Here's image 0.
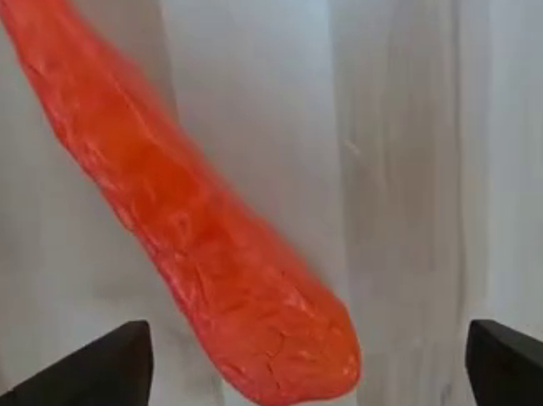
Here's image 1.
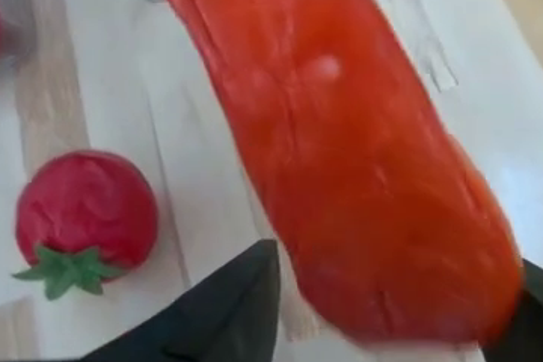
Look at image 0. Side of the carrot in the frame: left.
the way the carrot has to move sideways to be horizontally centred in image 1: left.
